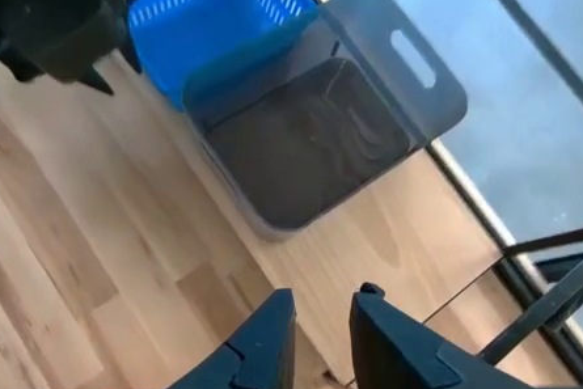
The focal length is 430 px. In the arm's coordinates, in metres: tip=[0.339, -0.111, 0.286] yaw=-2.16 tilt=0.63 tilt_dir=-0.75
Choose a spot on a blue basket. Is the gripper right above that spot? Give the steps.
Blue basket: at (190, 29)
Where the gripper would land: (259, 334)
Gap right in the image ≈ -0.075 m
Gap up in the image ≈ 0.290 m
Image right, in the arm's axes = (cos(yaw), sin(yaw)) = (cos(-2.16), sin(-2.16)) = (-0.556, -0.831)
Image up, in the arm's axes = (-sin(yaw), cos(yaw)) = (0.831, -0.556)
Move = gap right * image right + gap up * image up = -0.075 * (-0.556, -0.831) + 0.290 * (0.831, -0.556) = (0.283, -0.099) m
Goal = tip + move = (0.339, -0.111) + (0.283, -0.099) = (0.622, -0.210) m
Distance to move = sqrt(0.283^2 + (-0.099)^2) = 0.300 m
Lined up (within 0.02 m)? 0.300 >= 0.02, so no
